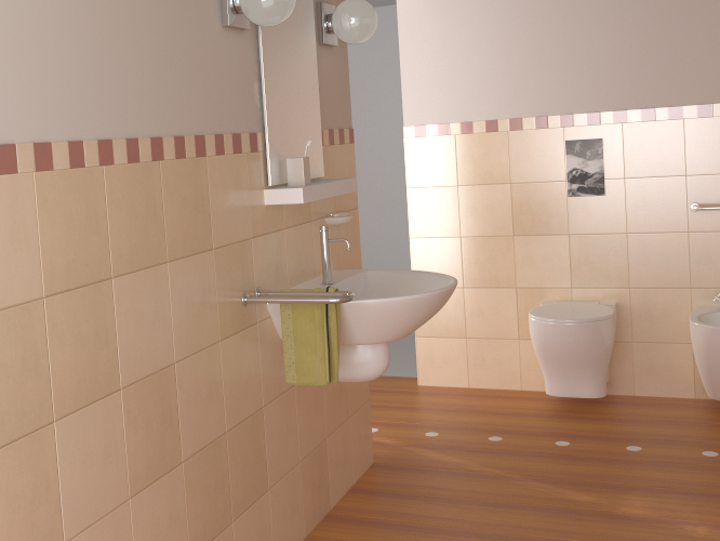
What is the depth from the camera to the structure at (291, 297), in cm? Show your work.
Edges: (242, 297), (354, 295)
True span across the view ≈ 33.8 cm
Span in the image = √((354 - 242)² + (297 - 295)²) = 112 px
Focal length ≈ 960 px
Depth = focal length · true span / span in the image = 960 · 33.8 / 112 = 289.7 cm
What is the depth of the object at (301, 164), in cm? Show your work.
Edges: (309, 140), (308, 184)
True span across the view ≈ 14.5 cm
Span in the image = √((309 - 308)² + (184 - 140)²) = 44 px
Depth = focal length · true span / span in the image = 960 · 14.5 / 44 = 316.4 cm
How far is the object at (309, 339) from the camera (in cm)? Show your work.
Edges: (309, 304), (309, 384)
True span across the view ≈ 24.8 cm
Span in the image = 384 - 304 = 80 px
Depth = focal length · true span / span in the image = 960 · 24.8 / 80 = 297.6 cm
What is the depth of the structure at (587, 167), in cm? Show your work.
Edges: (585, 139), (584, 195)
True span across the view ≈ 27.7 cm
Span in the image = √((585 - 584)² + (195 - 139)²) = 56 px
Depth = focal length · true span / span in the image = 960 · 27.7 / 56 = 474.9 cm
